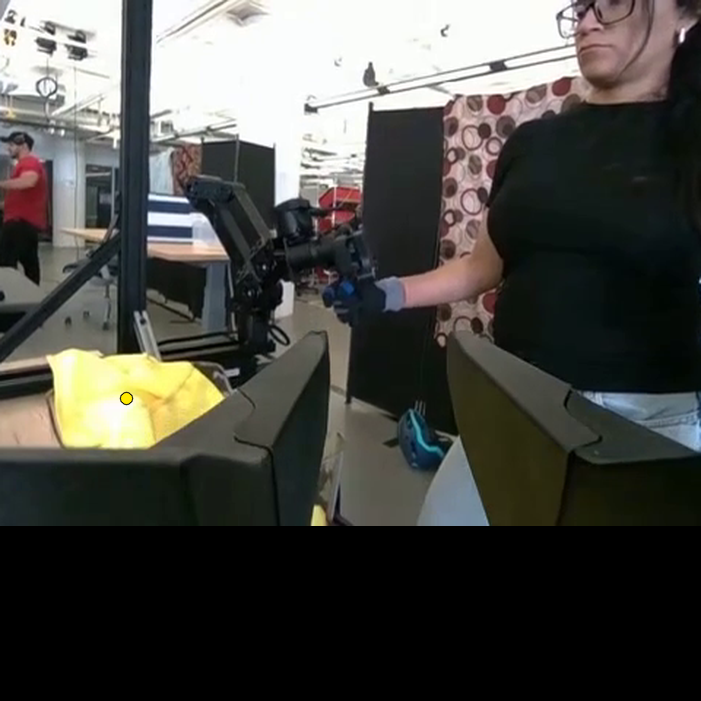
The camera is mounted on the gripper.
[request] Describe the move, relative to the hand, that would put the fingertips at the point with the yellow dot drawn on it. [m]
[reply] The move is 0.195 meters to the left, 0.180 meters down and 0.234 meters forward.
